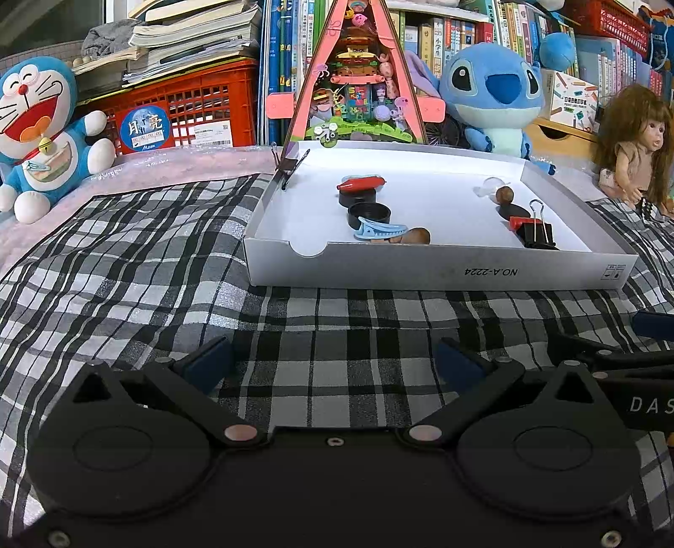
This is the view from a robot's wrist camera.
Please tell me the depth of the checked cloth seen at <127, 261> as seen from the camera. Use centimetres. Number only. 20.5
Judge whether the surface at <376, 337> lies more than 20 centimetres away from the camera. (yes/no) no
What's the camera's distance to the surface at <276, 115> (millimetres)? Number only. 368
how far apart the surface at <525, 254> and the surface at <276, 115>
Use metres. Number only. 0.334
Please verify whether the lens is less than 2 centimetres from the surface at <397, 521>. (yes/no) no
